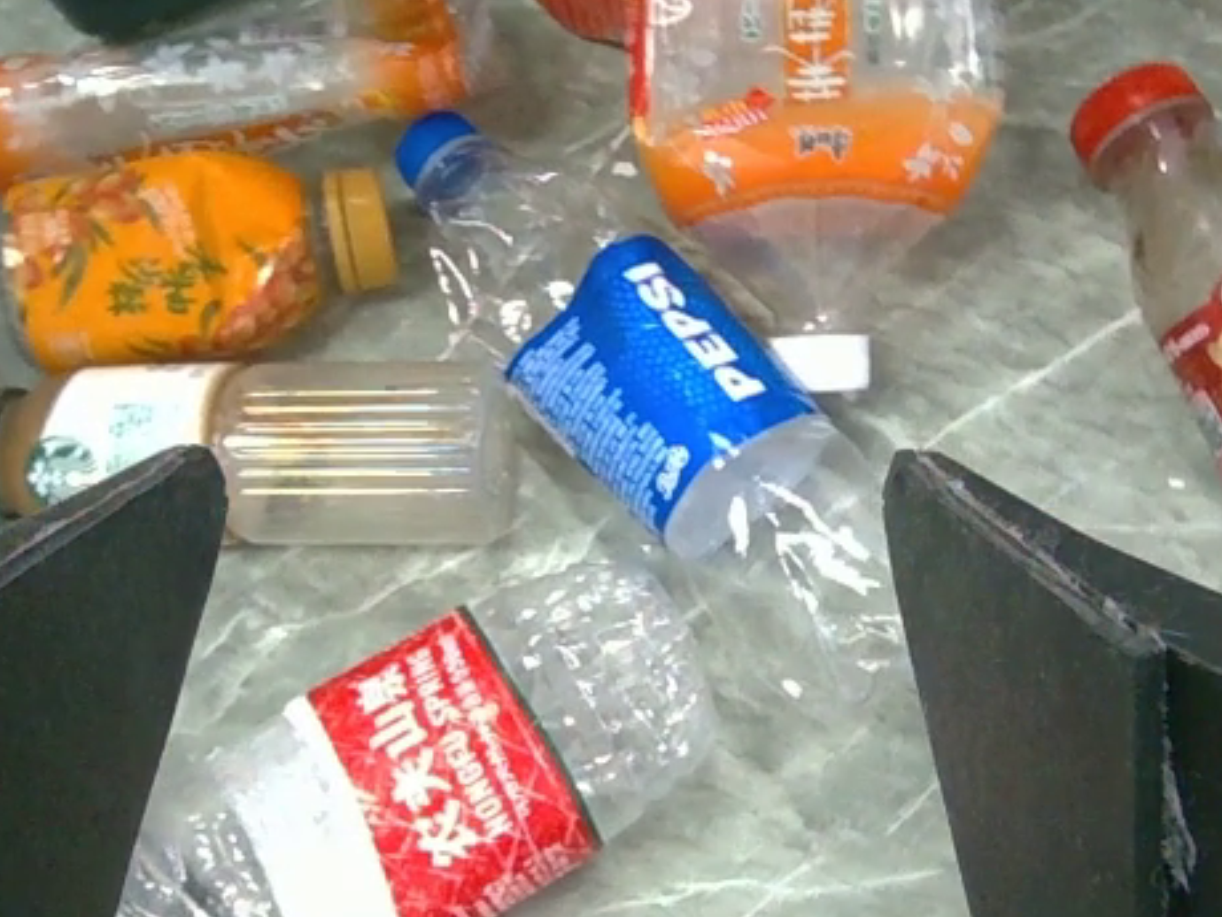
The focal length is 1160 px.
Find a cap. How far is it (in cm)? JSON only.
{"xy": [354, 198], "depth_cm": 36.2}
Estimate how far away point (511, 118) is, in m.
0.420
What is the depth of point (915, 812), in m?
0.305
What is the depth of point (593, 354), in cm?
32.8
